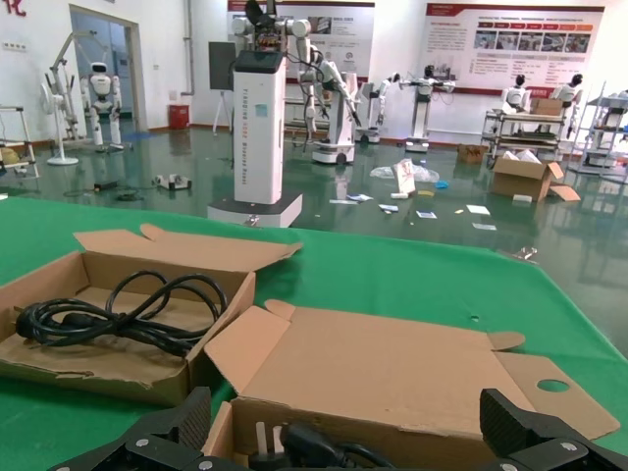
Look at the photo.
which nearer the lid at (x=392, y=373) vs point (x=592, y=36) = lid at (x=392, y=373)
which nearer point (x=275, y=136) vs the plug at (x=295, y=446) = plug at (x=295, y=446)
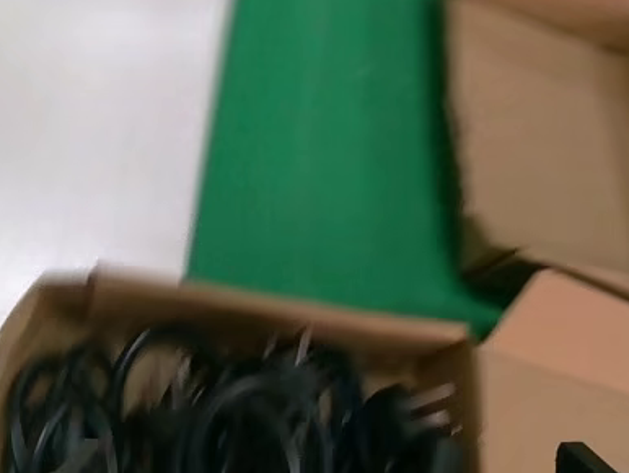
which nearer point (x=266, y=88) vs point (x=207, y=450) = point (x=207, y=450)
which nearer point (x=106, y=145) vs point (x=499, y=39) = point (x=106, y=145)
